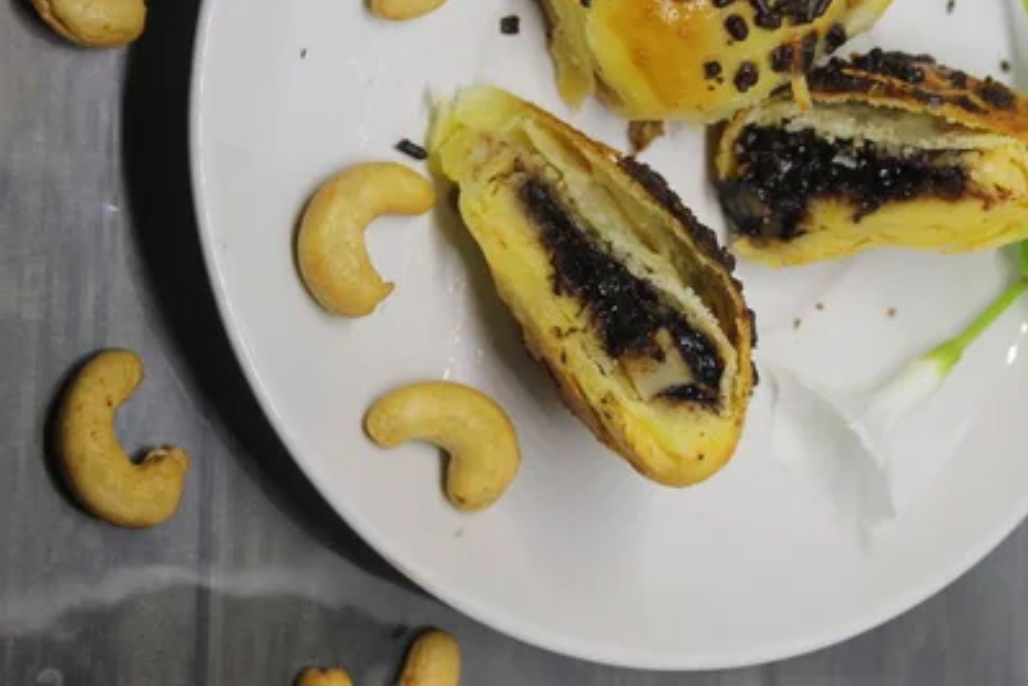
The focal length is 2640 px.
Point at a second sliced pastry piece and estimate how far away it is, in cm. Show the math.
Pixel: (607, 283)
Edge pixels: (469, 93), (726, 458)
Apparent size = √((726 - 469)² + (458 - 93)²) = 446 px
Actual size ≈ 6.8 cm
Distance from the camera = focal length × actual size / apparent size = 2640 × 6.8 / 446 = 40.3 cm
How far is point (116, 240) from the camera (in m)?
0.402
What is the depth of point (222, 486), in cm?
41.0
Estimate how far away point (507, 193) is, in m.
0.403
